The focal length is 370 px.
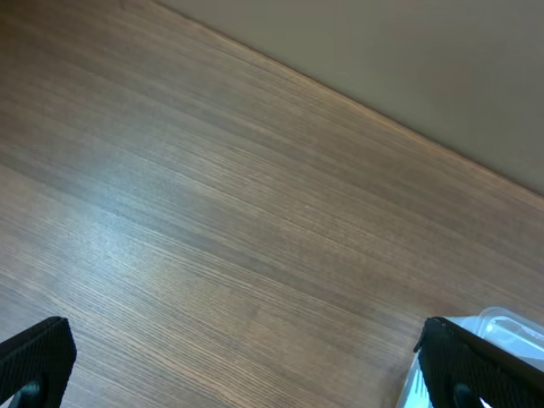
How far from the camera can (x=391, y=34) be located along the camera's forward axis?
36.6 cm

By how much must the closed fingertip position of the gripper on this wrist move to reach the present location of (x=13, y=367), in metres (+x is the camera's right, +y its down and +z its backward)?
(-0.045, -0.002, 0.026)

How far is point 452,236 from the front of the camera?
0.45 metres

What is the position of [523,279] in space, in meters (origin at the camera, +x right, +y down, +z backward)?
(0.298, 0.090, -0.451)

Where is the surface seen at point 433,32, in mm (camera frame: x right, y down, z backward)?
(147, -157, -344)

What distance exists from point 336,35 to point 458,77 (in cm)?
13.1

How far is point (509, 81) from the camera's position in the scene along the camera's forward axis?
0.35 meters

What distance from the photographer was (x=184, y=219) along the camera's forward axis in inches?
16.11

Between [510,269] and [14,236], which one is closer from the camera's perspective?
[14,236]

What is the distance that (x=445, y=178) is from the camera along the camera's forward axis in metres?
0.47

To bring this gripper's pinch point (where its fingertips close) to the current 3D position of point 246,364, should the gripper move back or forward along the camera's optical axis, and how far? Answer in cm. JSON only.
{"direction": "forward", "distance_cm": 28.6}

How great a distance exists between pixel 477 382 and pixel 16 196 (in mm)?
452

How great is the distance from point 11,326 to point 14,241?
88 mm

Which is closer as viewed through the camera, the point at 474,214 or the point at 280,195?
the point at 280,195

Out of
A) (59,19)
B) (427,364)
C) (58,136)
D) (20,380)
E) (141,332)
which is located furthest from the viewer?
(59,19)

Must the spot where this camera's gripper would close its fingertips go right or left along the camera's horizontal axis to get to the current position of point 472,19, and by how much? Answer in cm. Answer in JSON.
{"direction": "right", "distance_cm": 17.4}

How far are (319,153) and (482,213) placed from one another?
0.21 m

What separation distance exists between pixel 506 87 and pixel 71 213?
18.19 inches

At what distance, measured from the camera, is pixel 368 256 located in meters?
0.43

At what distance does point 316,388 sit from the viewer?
38.5cm

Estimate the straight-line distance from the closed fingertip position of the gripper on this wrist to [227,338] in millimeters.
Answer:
312

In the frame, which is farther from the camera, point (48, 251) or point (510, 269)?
point (510, 269)

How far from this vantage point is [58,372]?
8.6 centimetres

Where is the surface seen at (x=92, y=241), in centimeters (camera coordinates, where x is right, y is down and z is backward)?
(-19.5, 4.1, -38.8)

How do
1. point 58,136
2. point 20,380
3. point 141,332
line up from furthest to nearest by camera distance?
point 58,136, point 141,332, point 20,380

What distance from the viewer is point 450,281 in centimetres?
43.7

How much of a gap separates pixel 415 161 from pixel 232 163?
0.748 feet
